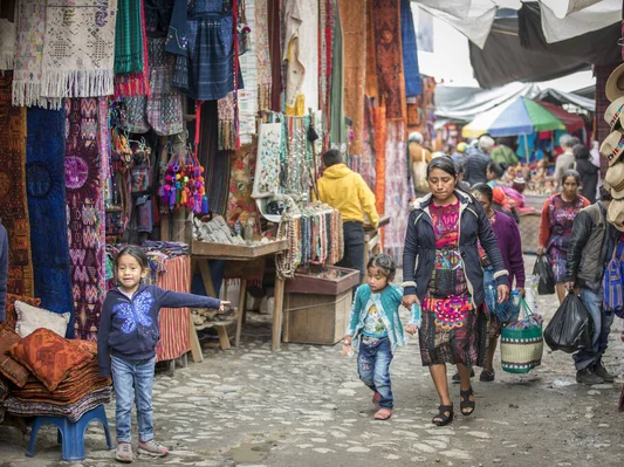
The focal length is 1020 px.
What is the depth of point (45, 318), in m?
6.355
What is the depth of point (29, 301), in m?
6.254
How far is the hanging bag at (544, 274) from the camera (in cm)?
1016.4
